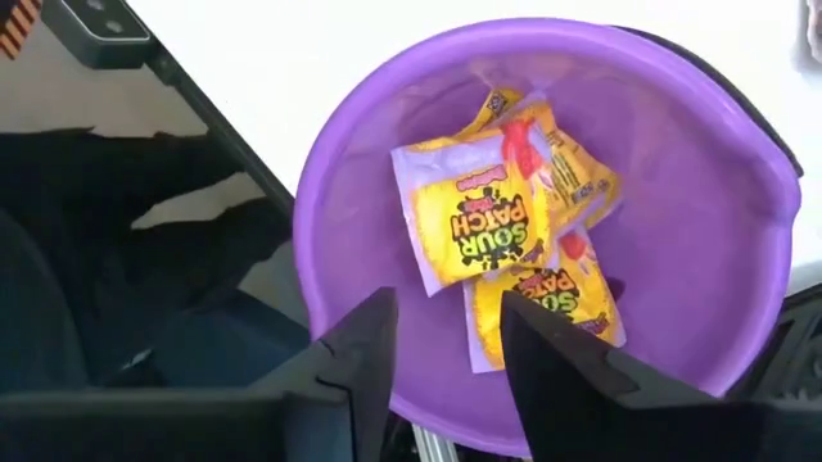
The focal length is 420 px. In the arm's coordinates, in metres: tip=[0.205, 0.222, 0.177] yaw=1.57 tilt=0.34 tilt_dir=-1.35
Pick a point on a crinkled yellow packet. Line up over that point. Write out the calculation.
Crinkled yellow packet: pixel (475, 205)
Going straight down, the gripper lands at: (504, 189)
Offset right in the picture ≈ -0.012 m
Offset up in the picture ≈ -0.007 m
Picture right, in the arm's axes = (cos(yaw), sin(yaw)) = (cos(1.57), sin(1.57)) = (0.001, 1.000)
Picture up, in the arm's axes = (-sin(yaw), cos(yaw)) = (-1.000, 0.001)
Move = offset right · picture right + offset up · picture up = -0.012 · (0.001, 1.000) + (-0.007) · (-1.000, 0.001) = (0.007, -0.012) m
Goal = tip + move = (0.205, 0.222) + (0.007, -0.012) = (0.212, 0.210) m
Distance to move = √(0.007² + (-0.012)²) = 0.014 m
Already lined up (within 0.02 m)? 0.014 < 0.02, so yes
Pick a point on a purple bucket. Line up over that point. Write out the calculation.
Purple bucket: pixel (691, 243)
Going straight down, the gripper lands at: (504, 189)
Offset right in the picture ≈ 0.075 m
Offset up in the picture ≈ -0.007 m
Picture right, in the arm's axes = (cos(yaw), sin(yaw)) = (cos(1.57), sin(1.57)) = (0.001, 1.000)
Picture up, in the arm's axes = (-sin(yaw), cos(yaw)) = (-1.000, 0.001)
Move = offset right · picture right + offset up · picture up = 0.075 · (0.001, 1.000) + (-0.007) · (-1.000, 0.001) = (0.007, 0.075) m
Goal = tip + move = (0.205, 0.222) + (0.007, 0.075) = (0.212, 0.297) m
Distance to move = √(0.007² + 0.075²) = 0.075 m
Already lined up (within 0.02 m)? 0.075 ≥ 0.02, so no
